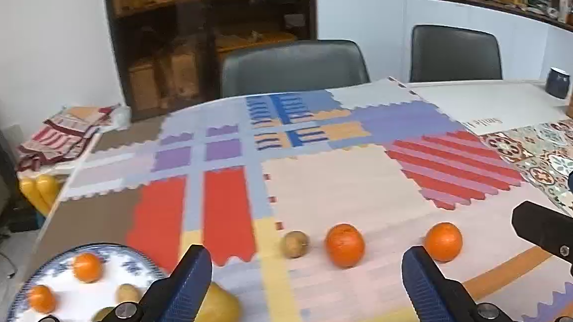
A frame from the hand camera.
Could you tell me how far apart the blue-and-white plate seen at (79, 299) and the orange seen at (344, 243) really are? Answer: 28.3 cm
Would you mind estimating how wide the orange seen at (344, 243) is? Answer: 3.5 cm
quick check: the dark mug or the orange seen at (344, 243) closer to cam? Answer: The orange
